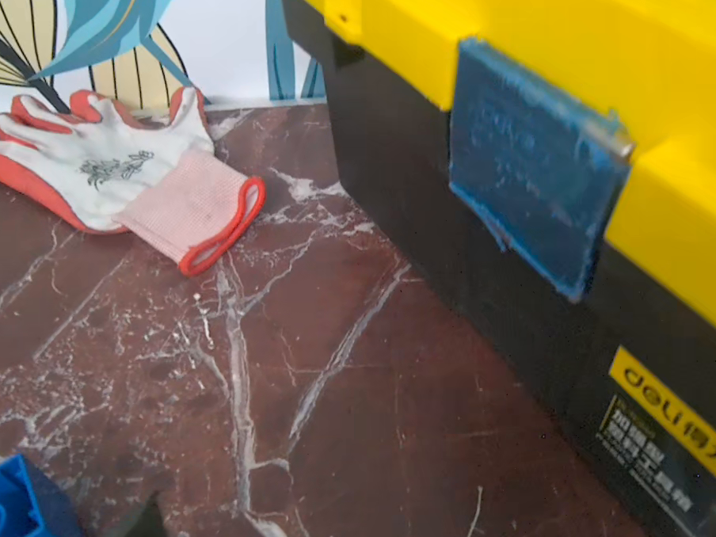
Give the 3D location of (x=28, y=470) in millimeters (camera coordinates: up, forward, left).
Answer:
(-66, 215, 115)

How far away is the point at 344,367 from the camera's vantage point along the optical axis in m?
0.275

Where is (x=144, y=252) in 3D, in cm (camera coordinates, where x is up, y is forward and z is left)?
(1.1, 33.6, 12.3)

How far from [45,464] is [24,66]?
318 mm

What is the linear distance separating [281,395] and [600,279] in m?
0.170

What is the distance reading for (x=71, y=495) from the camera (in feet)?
0.820

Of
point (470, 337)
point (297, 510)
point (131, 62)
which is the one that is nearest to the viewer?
point (297, 510)

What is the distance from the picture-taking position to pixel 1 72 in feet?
1.469

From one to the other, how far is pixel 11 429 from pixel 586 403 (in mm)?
254

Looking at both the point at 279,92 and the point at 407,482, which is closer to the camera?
the point at 407,482

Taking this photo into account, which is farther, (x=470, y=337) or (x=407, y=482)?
(x=470, y=337)

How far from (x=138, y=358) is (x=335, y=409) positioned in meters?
0.104

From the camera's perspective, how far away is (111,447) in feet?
0.859

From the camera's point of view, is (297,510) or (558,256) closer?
(558,256)

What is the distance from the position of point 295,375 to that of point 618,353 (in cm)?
15.7

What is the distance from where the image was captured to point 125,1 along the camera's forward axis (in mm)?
413

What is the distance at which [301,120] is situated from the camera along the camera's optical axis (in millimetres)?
411

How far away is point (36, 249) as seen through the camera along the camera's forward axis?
0.345 m

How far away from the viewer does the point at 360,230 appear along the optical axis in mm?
332

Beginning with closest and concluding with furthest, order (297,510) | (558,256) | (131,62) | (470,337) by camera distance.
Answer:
(558,256)
(297,510)
(470,337)
(131,62)

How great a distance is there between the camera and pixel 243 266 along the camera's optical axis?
1.056 feet

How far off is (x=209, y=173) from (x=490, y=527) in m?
0.248

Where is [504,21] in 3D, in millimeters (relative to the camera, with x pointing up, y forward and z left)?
(67, 146, -43)
